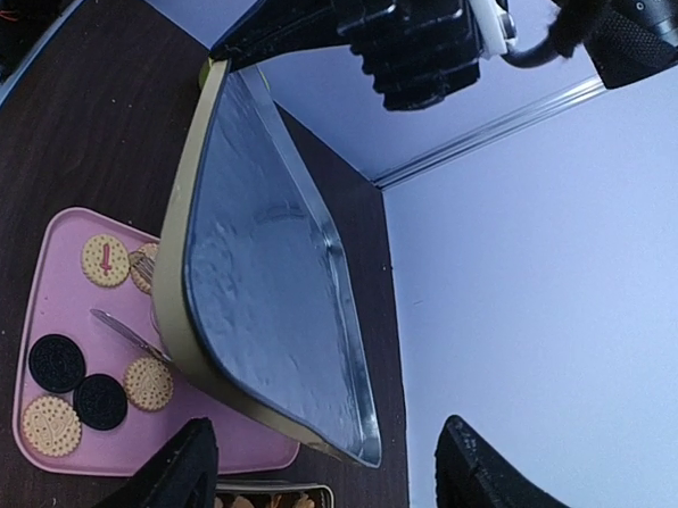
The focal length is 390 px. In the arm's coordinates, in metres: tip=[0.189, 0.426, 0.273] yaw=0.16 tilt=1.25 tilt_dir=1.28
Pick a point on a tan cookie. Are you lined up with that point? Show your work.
Tan cookie: at (52, 427)
Where the gripper would land, going straight down: (62, 427)
Error right in the picture ≈ -0.008 m
Error up in the picture ≈ -0.002 m
Picture right, in the arm's axes = (cos(yaw), sin(yaw)) = (cos(0.16), sin(0.16)) = (0.987, 0.159)
Picture up, in the arm's axes = (-sin(yaw), cos(yaw)) = (-0.159, 0.987)
Move = error right * picture right + error up * picture up = -0.008 * (0.987, 0.159) + (-0.002) * (-0.159, 0.987) = (-0.008, -0.003) m
New position = tip + move = (0.189, 0.426) + (-0.008, -0.003) = (0.181, 0.423) m
Distance to move = sqrt((-0.008)^2 + (-0.003)^2) = 0.009 m
Lined up (within 0.02 m)? 0.009 < 0.02, so yes
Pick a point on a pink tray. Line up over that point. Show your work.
Pink tray: at (61, 298)
Where the gripper would land, going straight down: (62, 427)
Error right in the picture ≈ -0.023 m
Error up in the picture ≈ 0.102 m
Picture right, in the arm's axes = (cos(yaw), sin(yaw)) = (cos(0.16), sin(0.16)) = (0.987, 0.159)
Picture up, in the arm's axes = (-sin(yaw), cos(yaw)) = (-0.159, 0.987)
Move = error right * picture right + error up * picture up = -0.023 * (0.987, 0.159) + 0.102 * (-0.159, 0.987) = (-0.039, 0.097) m
New position = tip + move = (0.189, 0.426) + (-0.039, 0.097) = (0.150, 0.523) m
Distance to move = sqrt((-0.039)^2 + 0.097^2) = 0.105 m
Already lined up (within 0.02 m)? 0.105 >= 0.02, so no
